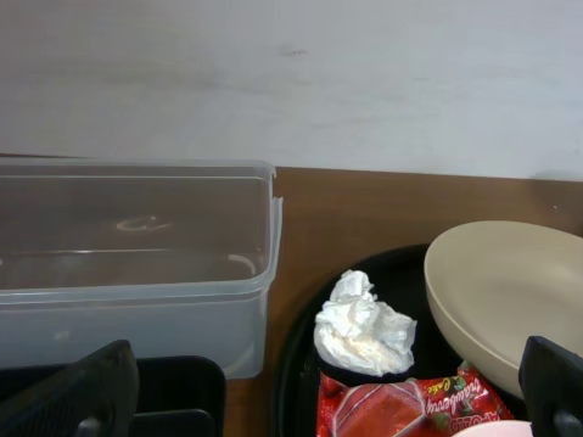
Which vertical line of a 3x3 composition grid lies closer to the round black tray at column 394, row 267: left or right? Format: JSON
=> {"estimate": "right"}
Is the round black tray at column 394, row 267 most distant from the left or right edge of the photo? Format: JSON
=> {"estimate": "left"}
